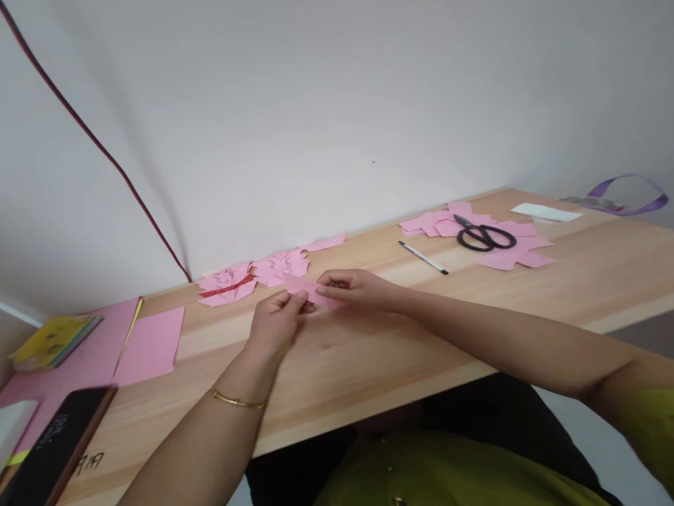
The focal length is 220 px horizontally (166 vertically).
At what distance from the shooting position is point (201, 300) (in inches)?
16.84

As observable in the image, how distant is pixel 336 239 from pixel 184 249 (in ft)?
1.106

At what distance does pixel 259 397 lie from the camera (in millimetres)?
252

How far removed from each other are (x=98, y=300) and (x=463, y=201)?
930mm

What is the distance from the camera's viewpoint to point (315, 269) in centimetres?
46.1

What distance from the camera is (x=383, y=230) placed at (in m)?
0.548

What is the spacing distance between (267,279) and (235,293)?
74mm

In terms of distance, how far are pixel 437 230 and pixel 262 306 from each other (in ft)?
1.384

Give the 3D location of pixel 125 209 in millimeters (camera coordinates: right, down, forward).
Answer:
(-449, -124, 413)

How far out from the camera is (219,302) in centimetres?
42.0

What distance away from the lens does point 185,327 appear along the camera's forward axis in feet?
1.265

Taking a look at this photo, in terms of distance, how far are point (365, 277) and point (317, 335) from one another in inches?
5.71

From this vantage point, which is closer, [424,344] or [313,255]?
[424,344]

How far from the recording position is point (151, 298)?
459 millimetres

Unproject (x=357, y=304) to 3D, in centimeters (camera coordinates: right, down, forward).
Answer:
(2.7, 9.6, 32.0)

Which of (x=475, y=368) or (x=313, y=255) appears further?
(x=313, y=255)

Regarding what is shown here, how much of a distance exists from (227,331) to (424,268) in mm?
386

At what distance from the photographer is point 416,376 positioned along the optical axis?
0.296 metres

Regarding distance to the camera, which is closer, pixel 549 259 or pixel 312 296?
pixel 312 296

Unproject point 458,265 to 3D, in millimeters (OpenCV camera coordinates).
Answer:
(212, 31, 435)

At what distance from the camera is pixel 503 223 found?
20.19 inches
